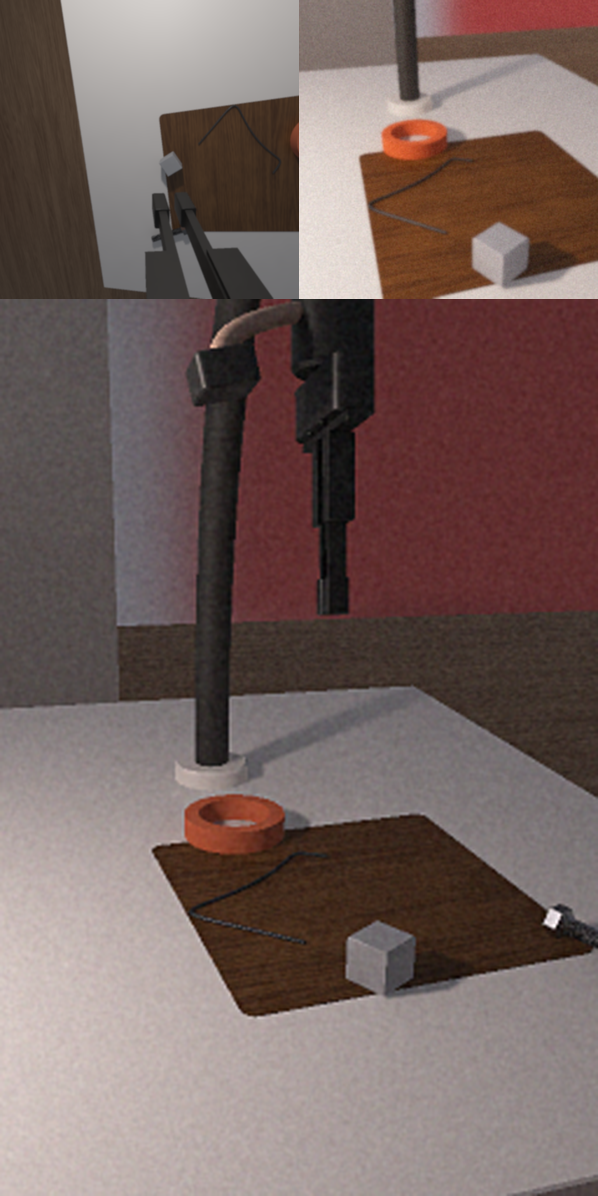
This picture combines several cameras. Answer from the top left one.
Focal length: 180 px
Between the bolt at <174, 232> and the block at <171, 164>, what's the distance?
1: 11 cm
2: 19 cm
2
Which has the larger distance to the camera, the spot at pixel <266, 298> or the bolt at <174, 232>?
1: the spot at pixel <266, 298>
2: the bolt at <174, 232>
2
distance from camera to the spot at pixel <52, 131>?
1: 119 cm
2: 418 cm
3: 223 cm
1
Distance, the spot at pixel <52, 131> to the spot at pixel <173, 55>?
1: 226 cm
2: 107 cm
2
Roughly how much farther back than the spot at pixel <173, 55> is the spot at pixel <70, 156>?
1: 251 cm
2: 143 cm
3: 81 cm
3
depth check: the spot at pixel <25, 5> beyond the block at <171, 164>?
1: No
2: Yes
2
How far is the spot at pixel <123, 21> from me, looking through this camera?
1: 23 cm
2: 40 cm
3: 69 cm
2
